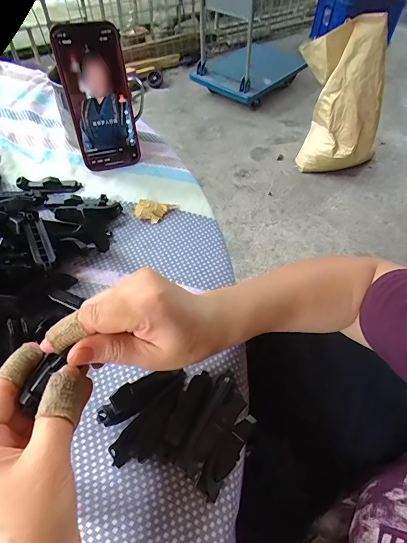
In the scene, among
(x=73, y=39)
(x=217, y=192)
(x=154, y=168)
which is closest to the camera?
(x=73, y=39)

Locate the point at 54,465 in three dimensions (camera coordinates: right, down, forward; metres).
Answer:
(-0.073, 0.096, 0.166)

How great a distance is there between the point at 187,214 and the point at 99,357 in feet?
0.795

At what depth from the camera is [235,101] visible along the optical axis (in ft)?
7.221

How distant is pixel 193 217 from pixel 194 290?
0.106m

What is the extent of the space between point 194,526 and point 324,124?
1.836m

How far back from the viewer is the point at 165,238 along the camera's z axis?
0.387 m

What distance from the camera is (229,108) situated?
2.286 meters

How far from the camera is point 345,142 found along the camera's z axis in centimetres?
169.7

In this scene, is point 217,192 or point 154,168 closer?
point 154,168

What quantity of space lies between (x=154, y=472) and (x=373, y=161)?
2102 mm

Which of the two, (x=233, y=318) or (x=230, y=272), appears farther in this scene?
(x=230, y=272)

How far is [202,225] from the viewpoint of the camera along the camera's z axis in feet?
1.324

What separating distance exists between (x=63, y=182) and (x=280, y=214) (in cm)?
128.2

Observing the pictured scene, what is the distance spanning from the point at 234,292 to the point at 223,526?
164mm

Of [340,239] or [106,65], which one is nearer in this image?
[106,65]

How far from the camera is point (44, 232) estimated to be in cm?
33.2

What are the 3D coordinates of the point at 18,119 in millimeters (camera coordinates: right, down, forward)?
(-290, -238, 527)

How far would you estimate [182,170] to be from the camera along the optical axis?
1.533 feet

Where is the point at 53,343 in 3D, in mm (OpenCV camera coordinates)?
(-91, 44, 204)

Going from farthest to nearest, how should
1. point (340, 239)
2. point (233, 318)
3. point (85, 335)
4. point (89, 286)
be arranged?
point (340, 239) > point (89, 286) > point (233, 318) > point (85, 335)

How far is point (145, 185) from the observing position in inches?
17.26

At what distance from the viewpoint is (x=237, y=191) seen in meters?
1.713
